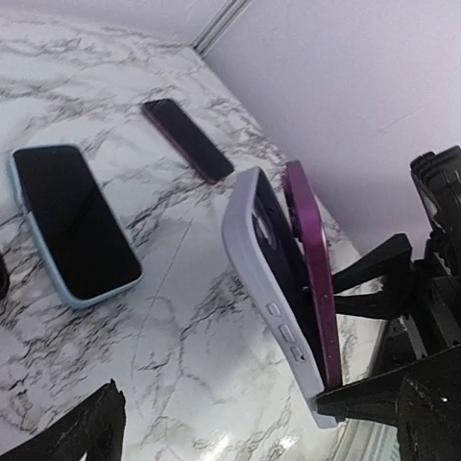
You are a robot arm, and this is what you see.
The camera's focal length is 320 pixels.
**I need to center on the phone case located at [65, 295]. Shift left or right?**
left

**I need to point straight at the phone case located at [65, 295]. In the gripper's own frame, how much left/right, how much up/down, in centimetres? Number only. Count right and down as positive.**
(-13.2, 3.0)

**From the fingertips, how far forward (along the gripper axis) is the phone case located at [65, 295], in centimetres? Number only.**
9.7

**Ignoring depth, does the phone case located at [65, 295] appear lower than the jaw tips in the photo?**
no

